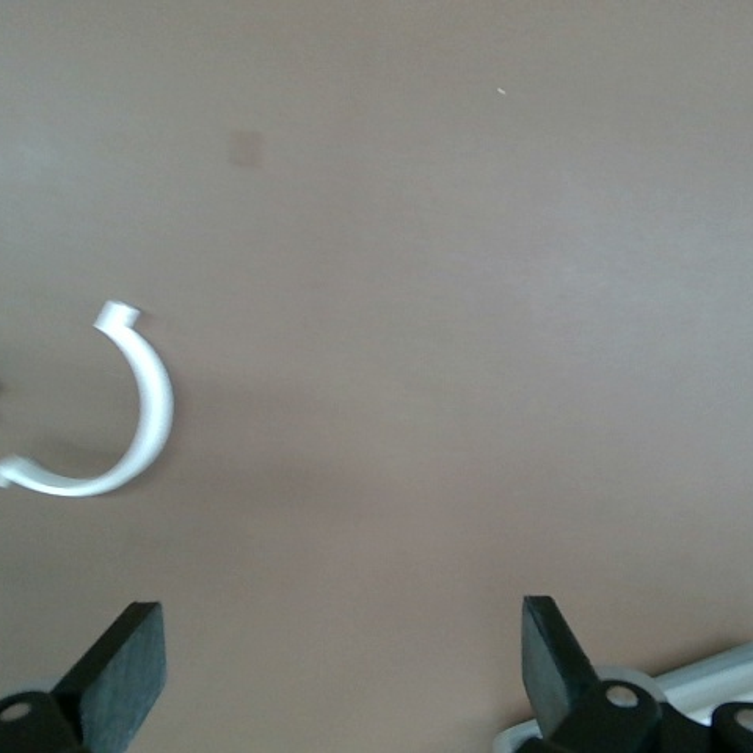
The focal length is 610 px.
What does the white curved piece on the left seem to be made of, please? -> It seems to be made of plastic.
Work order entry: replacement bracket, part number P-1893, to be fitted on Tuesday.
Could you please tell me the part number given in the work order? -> The part number is P-1893.
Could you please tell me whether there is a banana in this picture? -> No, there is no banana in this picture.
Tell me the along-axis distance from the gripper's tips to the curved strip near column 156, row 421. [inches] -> 14.2 in.
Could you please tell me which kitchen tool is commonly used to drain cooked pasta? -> A colander
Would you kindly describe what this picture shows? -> A gripper's two dark fingers reach in from the bottom edge over a plain brownish-grey surface, with a white curved piece at the left and part of a pale object at the lower right.
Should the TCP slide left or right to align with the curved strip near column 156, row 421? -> Left.
